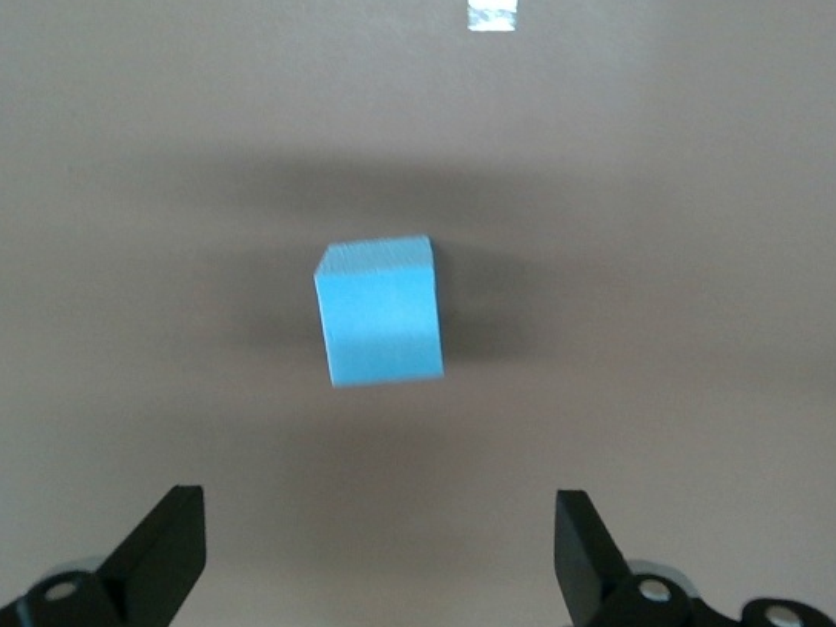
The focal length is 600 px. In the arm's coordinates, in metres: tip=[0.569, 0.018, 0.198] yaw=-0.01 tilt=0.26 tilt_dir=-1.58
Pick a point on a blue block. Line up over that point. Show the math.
Blue block: pixel (375, 285)
Spot straight below the gripper: (398, 307)
Offset right in the image ≈ -0.010 m
Offset up in the image ≈ 0.012 m
Image right, in the arm's axes = (cos(yaw), sin(yaw)) = (cos(-0.01), sin(-0.01)) = (1.000, -0.010)
Image up, in the arm's axes = (-sin(yaw), cos(yaw)) = (0.010, 1.000)
Move = offset right × image right + offset up × image up = -0.010 × (1.000, -0.010) + 0.012 × (0.010, 1.000) = (-0.010, 0.012) m
New position = tip + move = (0.569, 0.018) + (-0.010, 0.012) = (0.559, 0.030) m
Length of the move = √((-0.010)² + 0.012²) = 0.016 m
Lined up already (within 0.02 m)? 0.016 < 0.02, so yes
